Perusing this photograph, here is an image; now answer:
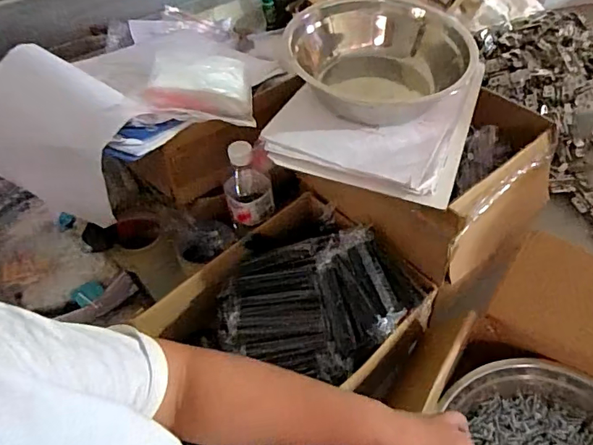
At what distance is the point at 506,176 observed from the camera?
593 millimetres

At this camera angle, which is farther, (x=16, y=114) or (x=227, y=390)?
(x=16, y=114)

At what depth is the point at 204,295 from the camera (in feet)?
2.18

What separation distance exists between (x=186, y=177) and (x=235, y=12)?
402mm

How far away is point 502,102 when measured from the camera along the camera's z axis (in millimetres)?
677

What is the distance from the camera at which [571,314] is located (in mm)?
546

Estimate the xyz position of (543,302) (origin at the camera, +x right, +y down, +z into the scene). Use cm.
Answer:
(30.4, 9.8, 55.7)

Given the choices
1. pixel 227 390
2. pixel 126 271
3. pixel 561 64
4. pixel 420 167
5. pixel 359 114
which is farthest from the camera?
pixel 561 64

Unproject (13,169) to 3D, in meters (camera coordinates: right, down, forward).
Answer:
(-0.365, -0.069, 0.672)

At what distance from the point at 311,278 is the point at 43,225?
0.49 metres

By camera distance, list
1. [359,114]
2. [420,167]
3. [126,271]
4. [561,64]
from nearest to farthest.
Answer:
[420,167] → [359,114] → [126,271] → [561,64]

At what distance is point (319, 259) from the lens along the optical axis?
64.6 cm

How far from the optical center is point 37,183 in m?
0.66

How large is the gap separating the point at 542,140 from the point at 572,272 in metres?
0.19

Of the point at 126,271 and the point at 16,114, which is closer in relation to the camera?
the point at 16,114

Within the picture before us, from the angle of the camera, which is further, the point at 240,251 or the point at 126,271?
the point at 126,271

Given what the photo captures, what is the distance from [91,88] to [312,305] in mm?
380

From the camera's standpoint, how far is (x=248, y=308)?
0.64 metres

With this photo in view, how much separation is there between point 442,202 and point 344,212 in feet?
0.56

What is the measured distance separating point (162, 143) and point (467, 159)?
41.4 cm

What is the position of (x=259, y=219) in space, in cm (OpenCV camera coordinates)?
(-5.3, -0.5, 71.9)

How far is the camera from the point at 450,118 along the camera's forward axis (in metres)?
0.62

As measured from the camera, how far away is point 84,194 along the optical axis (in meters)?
0.65
